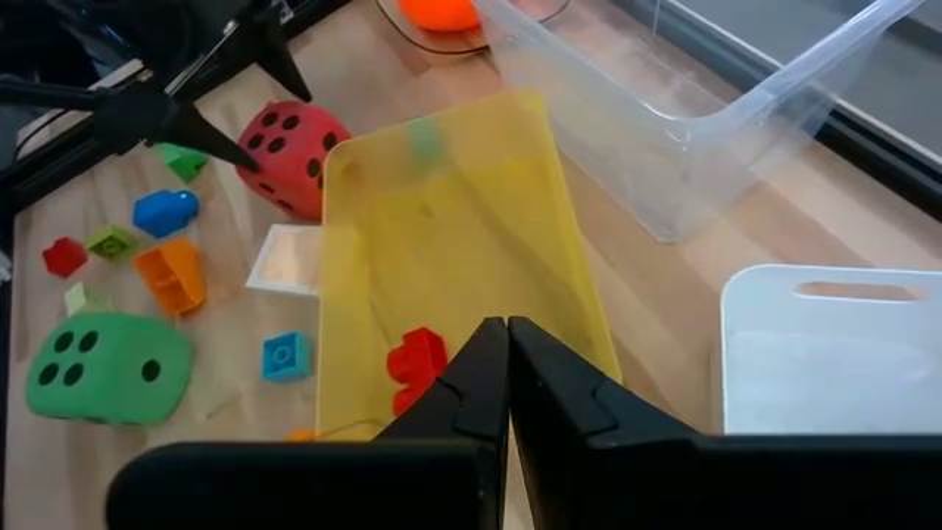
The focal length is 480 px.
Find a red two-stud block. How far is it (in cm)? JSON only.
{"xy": [64, 256], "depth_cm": 53.4}
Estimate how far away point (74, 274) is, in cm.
53.6
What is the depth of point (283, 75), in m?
0.411
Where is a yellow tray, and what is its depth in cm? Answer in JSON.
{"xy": [452, 242], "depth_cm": 41.8}
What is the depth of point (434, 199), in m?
0.445
